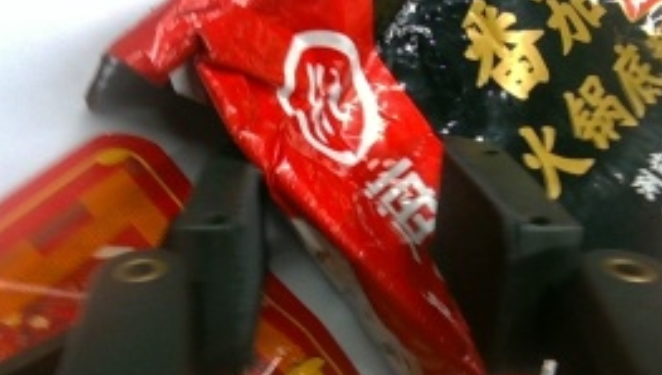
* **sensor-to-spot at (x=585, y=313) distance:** 6.5 cm
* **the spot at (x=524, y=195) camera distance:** 7.6 cm
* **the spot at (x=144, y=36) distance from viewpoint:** 8.7 cm
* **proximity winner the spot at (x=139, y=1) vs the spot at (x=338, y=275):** the spot at (x=338, y=275)
